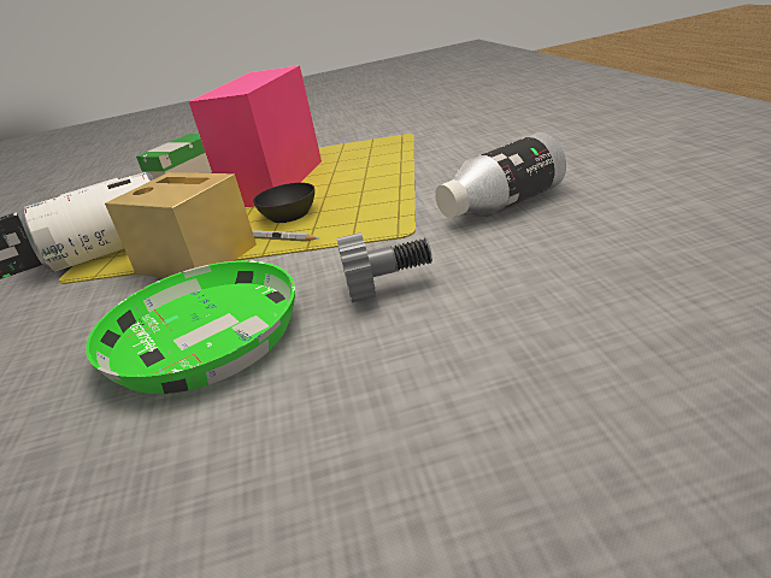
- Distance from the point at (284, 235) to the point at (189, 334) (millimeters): 154
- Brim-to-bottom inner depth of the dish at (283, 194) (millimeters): 20
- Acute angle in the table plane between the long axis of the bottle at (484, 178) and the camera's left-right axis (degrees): 33
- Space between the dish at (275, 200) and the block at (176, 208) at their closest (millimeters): 35
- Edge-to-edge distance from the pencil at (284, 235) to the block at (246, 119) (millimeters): 73
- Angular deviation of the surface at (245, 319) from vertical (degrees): 90
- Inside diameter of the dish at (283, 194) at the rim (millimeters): 61
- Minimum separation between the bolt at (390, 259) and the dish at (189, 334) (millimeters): 37
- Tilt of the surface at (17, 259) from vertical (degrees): 0
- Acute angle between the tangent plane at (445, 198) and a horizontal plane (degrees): 90
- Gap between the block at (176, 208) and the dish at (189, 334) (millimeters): 10
